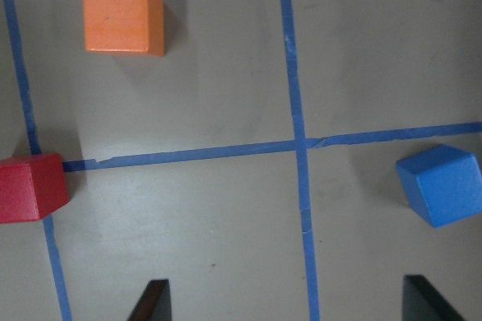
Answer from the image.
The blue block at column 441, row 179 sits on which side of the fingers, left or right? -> right
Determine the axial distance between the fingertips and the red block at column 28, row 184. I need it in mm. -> 151 millimetres
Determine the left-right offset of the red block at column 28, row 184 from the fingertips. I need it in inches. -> left 7.8 inches
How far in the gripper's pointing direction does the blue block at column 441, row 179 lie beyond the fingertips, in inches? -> 5.8 inches
